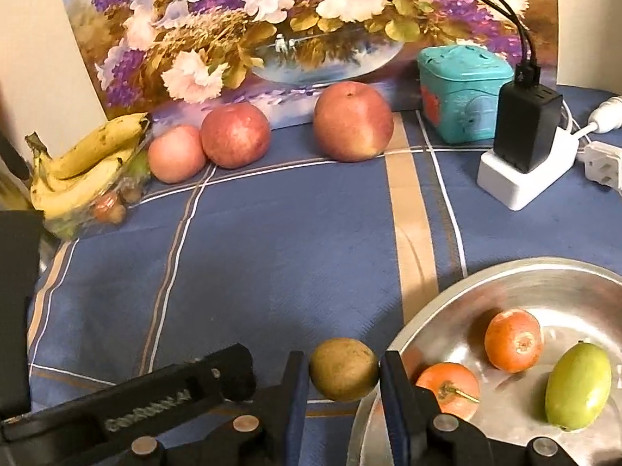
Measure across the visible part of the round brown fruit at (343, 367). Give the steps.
Real span ≈ 2.5 cm
Edges: (343, 337), (343, 402)
Apparent span = 402 − 337 = 65 px
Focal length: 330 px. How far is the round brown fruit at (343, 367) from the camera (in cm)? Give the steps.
Distance = focal length × real span / apparent span = 330 × 2.5 / 65 = 12.7 cm
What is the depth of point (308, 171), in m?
0.311
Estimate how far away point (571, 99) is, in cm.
33.4
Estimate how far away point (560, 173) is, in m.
0.255
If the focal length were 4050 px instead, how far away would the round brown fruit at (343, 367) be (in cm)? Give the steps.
Distance = focal length × real span / apparent span = 4050 × 2.5 / 65 = 155.8 cm
